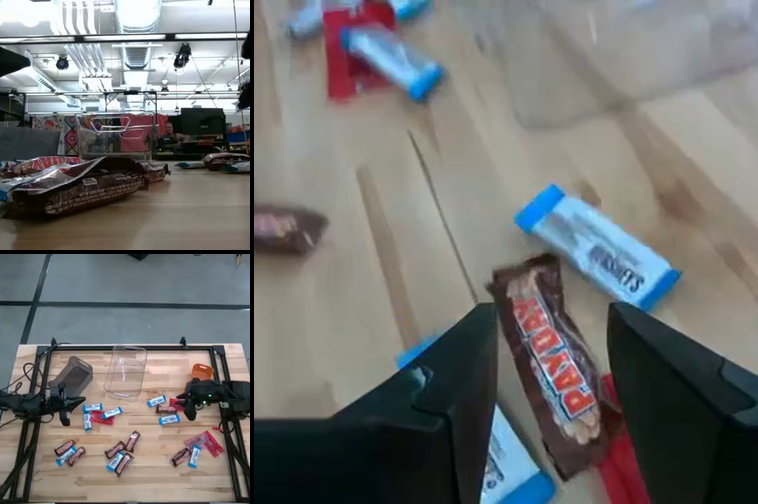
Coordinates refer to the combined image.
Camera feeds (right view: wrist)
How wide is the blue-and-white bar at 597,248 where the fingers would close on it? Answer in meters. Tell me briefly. I'd put it at 0.030m.
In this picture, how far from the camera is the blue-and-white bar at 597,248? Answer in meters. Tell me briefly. I'd estimate 0.230m.
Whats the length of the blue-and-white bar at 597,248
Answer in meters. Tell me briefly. Approximately 0.086m.
